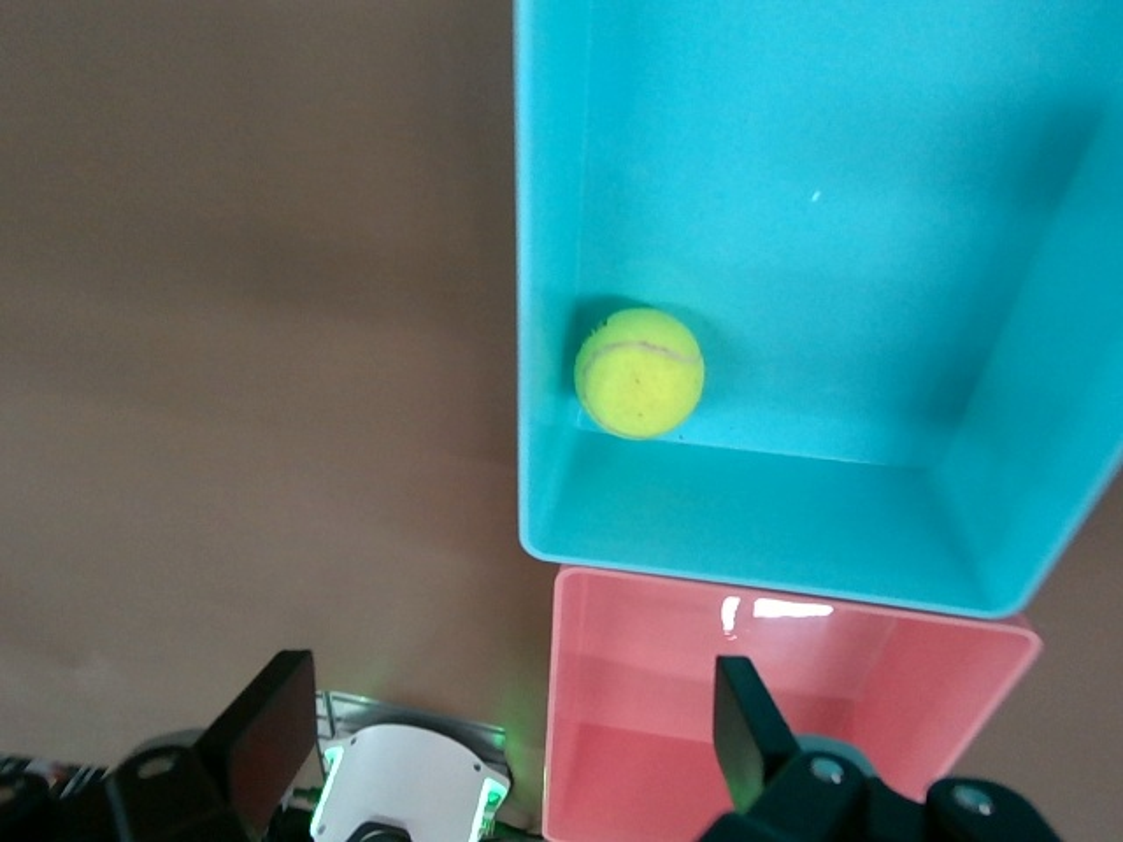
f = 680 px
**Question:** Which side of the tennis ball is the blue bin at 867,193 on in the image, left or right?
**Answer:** right

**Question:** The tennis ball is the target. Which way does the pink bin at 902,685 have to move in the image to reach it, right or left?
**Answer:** left

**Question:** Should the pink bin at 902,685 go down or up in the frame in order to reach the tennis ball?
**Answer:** up

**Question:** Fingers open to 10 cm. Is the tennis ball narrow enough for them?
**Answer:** yes

